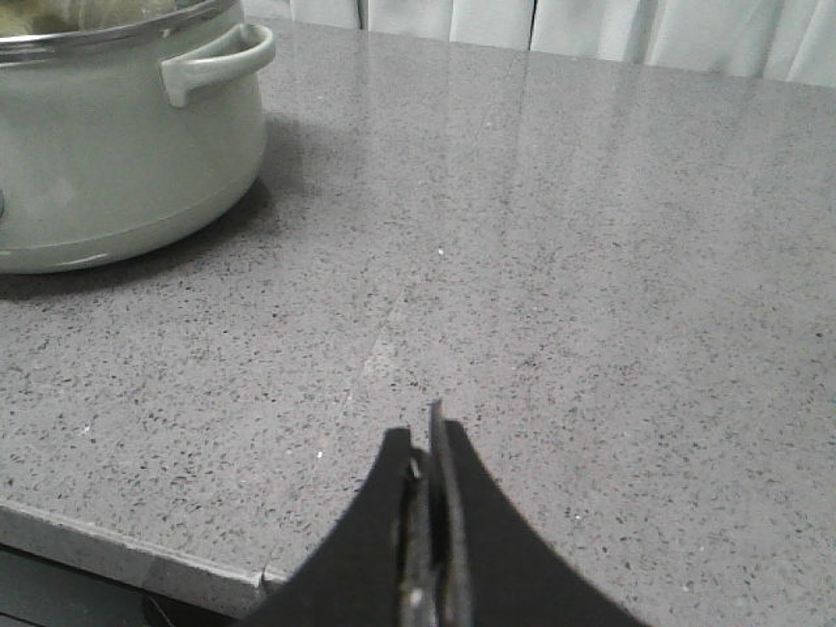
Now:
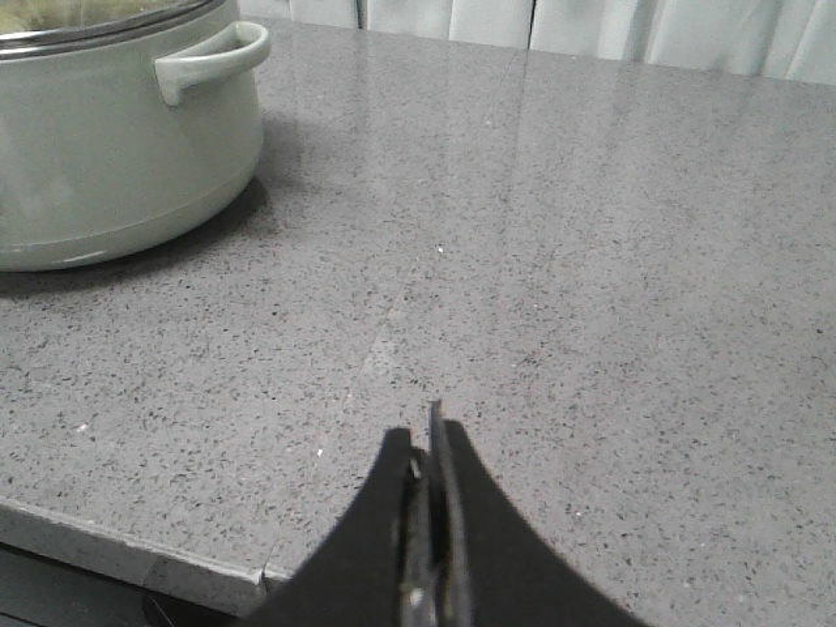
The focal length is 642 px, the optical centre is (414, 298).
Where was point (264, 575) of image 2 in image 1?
[264, 578]
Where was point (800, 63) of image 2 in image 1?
[800, 65]
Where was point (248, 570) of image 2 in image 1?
[248, 572]
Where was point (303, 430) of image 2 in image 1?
[303, 432]
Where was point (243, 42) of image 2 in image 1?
[248, 44]
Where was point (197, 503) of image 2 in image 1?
[197, 505]
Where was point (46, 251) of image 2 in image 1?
[47, 252]
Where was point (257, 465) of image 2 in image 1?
[257, 468]
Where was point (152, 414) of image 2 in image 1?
[152, 416]
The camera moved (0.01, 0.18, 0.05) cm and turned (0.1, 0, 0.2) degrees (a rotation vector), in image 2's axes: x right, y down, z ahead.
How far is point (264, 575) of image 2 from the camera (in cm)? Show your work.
Match in image 1: (264, 578)
Lens distortion: small
Corrected for the turn = (264, 578) rotated by (-0.1, 0, -0.2) degrees = (265, 580)
Parallax in y = 580 - 575 = 5 px, too small to triangulate
Depth by eye ~ 24.8 cm
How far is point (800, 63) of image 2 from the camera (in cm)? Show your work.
Match in image 1: (800, 65)
Lens distortion: small
Corrected for the turn = (800, 65) rotated by (-0.1, 0, -0.2) degrees = (799, 65)
Parallax in y = 65 - 63 = 2 px, too small to triangulate
Depth by eye ~ 65.7 cm
